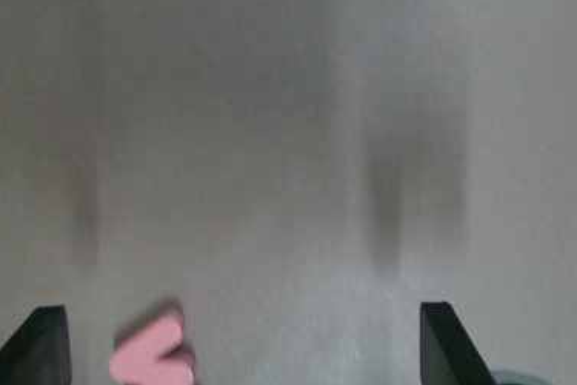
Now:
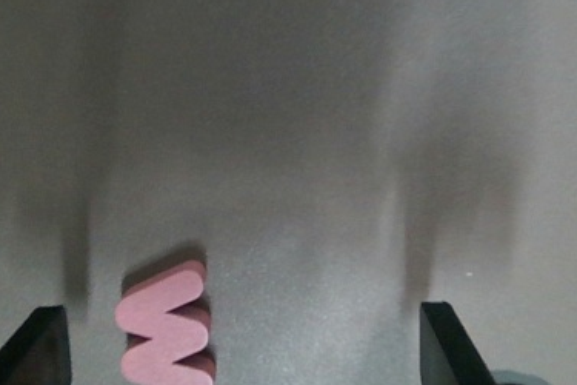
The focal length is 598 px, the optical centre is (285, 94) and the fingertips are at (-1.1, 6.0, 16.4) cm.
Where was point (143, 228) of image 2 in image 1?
[127, 287]
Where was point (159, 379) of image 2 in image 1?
out of view
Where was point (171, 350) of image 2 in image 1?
out of view
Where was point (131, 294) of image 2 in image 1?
[122, 349]
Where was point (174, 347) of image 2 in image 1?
out of view
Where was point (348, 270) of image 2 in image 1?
[323, 276]
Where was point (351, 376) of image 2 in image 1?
out of view
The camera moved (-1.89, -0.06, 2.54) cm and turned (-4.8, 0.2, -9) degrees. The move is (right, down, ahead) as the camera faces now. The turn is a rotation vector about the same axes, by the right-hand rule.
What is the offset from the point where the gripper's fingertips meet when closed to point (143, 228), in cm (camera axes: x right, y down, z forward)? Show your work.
Same point in image 1: (127, 287)
Lens distortion: small
Corrected for the turn = (127, 287) rotated by (4.8, -0.2, 9) degrees = (104, 207)
Shift in x = 104 - 143 = -39 px
Pixels from centre = 104 - 285 = -181 px
Depth = (focal length * move right - pixels from centre * move ahead) / shift = (598 * (-1.89) - (-181) * 2.54) / (-39) = (-1130.22 - (-459.74)) / (-39) = -670.48 / (-39) = 17.2 cm
Right of the camera = (x - centre x) * depth / focal length = (143 - 285) * 17.2 / 598 = -4.1 cm
Down from the camera = (y - centre y) * depth / focal length = (228 - 94) * 17.2 / 598 = 3.9 cm
Offset = (right, down, depth) - fingertips = (-4.1, 3.9, 17.2) - (-1.1, 6.0, 16.4) = (-3.0, -2.1, 0.8) cm
Would the fingertips close on that exact spot? no
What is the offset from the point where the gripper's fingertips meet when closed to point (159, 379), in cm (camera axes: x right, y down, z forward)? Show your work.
Same point in image 1: out of view, so can't triangulate
Depth by eye ~ 15.8 cm
Right of the camera = (x - centre x) * depth / focal length = (159 - 285) * 15.8 / 598 = -3.3 cm
Down from the camera = (y - centre y) * depth / focal length = (379 - 94) * 15.8 / 598 = 7.5 cm
Offset = (right, down, depth) - fingertips = (-3.3, 7.5, 15.8) - (-1.1, 6.0, 16.4) = (-2.2, 1.5, -0.6) cm
Would the fingertips close on that exact spot? maybe
